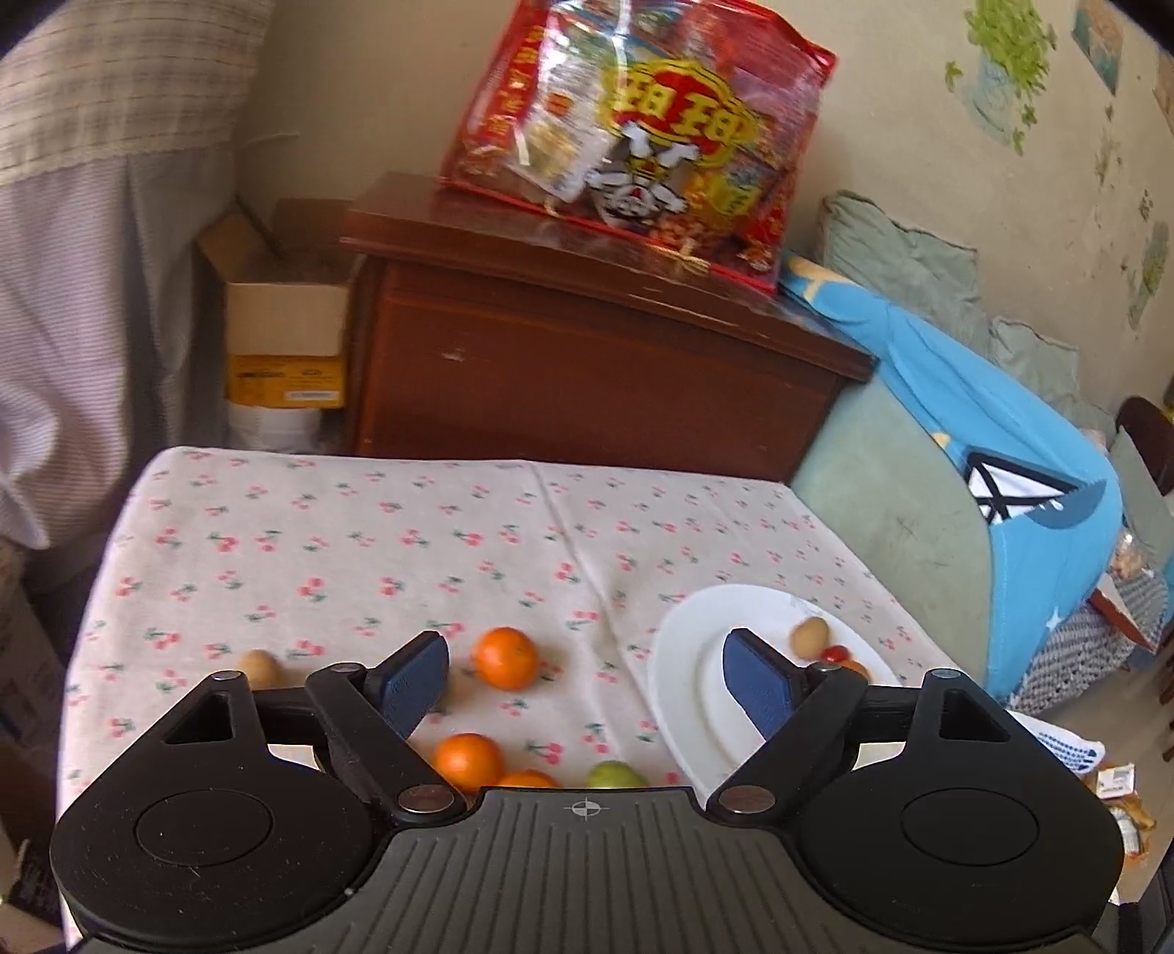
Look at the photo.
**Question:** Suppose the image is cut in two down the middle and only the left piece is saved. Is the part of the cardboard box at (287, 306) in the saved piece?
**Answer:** Yes

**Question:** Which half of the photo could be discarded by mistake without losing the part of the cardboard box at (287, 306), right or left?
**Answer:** Right

